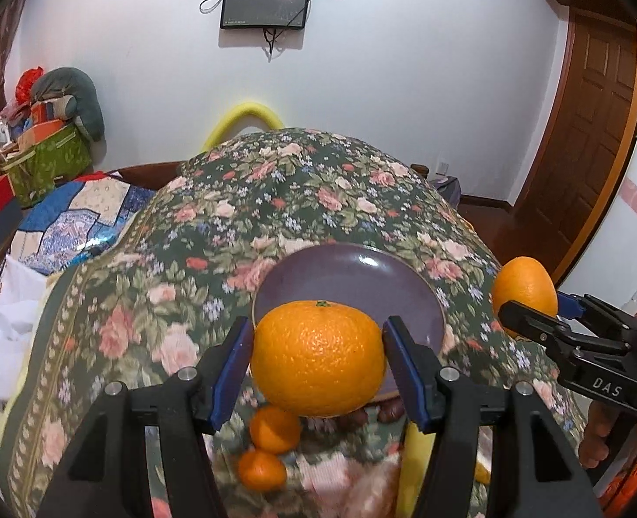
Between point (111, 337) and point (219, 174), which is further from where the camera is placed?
point (219, 174)

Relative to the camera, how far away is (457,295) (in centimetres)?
31.2

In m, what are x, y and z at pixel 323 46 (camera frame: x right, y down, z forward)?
(0.024, -1.047, 1.022)

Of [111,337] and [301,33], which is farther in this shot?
[301,33]

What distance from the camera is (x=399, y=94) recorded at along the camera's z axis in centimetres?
125.0

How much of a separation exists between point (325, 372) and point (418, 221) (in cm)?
41.3

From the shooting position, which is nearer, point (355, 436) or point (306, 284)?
point (355, 436)

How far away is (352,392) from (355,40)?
148.2 cm

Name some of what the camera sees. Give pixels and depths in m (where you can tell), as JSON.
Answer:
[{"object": "wooden door", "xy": [590, 145]}, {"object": "purple plate", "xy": [354, 277], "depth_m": 0.308}, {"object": "floral cloth", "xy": [187, 277], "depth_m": 0.274}, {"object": "screen", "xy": [264, 1]}]

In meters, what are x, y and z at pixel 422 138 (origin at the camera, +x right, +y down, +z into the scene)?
(0.649, -0.742, 1.463)

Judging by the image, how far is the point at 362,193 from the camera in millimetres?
496

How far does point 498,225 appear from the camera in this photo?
5.752ft

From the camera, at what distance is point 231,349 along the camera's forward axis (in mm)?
86

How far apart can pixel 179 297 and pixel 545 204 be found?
2302 millimetres

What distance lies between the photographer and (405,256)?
1.208 ft

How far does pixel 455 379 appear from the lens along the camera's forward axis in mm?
67

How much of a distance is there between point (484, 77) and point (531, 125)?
692mm

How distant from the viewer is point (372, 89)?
1219mm
